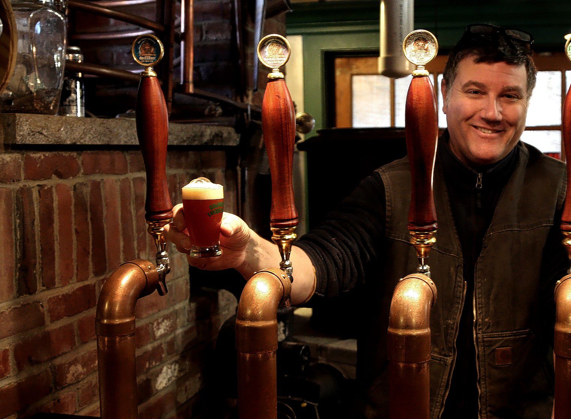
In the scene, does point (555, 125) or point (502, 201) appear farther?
point (555, 125)

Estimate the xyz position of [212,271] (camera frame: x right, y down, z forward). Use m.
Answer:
(-0.21, 0.18, 2.04)

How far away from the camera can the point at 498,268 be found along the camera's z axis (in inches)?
61.9

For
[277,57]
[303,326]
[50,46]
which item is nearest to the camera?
[277,57]

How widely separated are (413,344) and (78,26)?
233 centimetres

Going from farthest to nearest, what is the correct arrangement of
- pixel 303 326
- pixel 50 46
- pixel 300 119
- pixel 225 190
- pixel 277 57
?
pixel 303 326 → pixel 300 119 → pixel 225 190 → pixel 50 46 → pixel 277 57

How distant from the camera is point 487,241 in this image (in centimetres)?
159

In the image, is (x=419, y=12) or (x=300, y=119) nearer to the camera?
(x=300, y=119)

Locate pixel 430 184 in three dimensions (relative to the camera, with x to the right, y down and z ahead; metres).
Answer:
(0.20, -0.03, 0.97)

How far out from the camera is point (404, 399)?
35.0 inches

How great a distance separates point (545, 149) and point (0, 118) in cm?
384

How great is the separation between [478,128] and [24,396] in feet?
3.59

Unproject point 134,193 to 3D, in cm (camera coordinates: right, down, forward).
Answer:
(-37, -4, 175)

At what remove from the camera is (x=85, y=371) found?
156 cm

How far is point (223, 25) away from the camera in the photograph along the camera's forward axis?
104 inches

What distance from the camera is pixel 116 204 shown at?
1665 mm

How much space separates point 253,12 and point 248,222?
80 cm

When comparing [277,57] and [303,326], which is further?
[303,326]

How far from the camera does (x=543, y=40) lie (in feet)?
14.2

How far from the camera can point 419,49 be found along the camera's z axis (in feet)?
3.07

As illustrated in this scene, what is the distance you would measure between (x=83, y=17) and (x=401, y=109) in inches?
91.8

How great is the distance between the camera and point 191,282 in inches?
83.1

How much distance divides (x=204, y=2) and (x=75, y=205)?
54.8 inches
